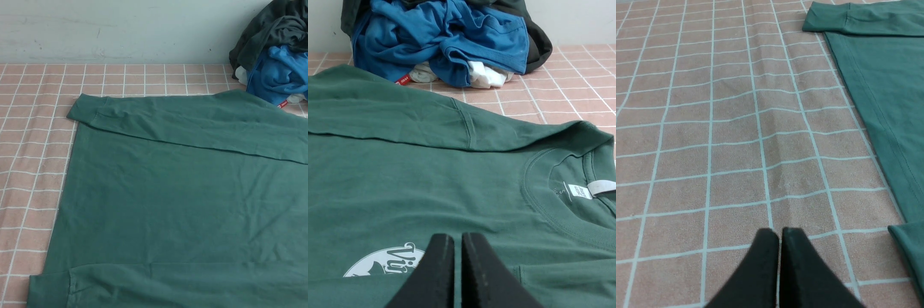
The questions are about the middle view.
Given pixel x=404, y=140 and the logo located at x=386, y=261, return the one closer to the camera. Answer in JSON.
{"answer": "logo located at x=386, y=261"}
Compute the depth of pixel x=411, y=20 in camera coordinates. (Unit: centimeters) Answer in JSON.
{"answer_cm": 55.3}
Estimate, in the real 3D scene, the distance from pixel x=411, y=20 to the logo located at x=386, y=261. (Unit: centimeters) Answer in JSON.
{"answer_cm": 37.6}
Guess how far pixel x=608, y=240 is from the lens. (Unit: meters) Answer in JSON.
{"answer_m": 0.310}
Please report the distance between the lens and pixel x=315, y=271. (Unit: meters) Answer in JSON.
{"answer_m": 0.285}
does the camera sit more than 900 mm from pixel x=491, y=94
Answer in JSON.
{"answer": false}
